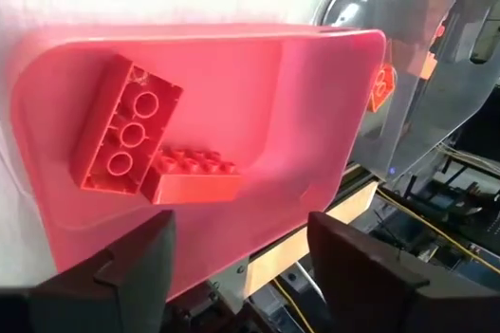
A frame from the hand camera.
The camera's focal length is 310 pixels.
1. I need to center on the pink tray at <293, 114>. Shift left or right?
Hmm, right.
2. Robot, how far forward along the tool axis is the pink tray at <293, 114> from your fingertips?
14.6 cm or so.
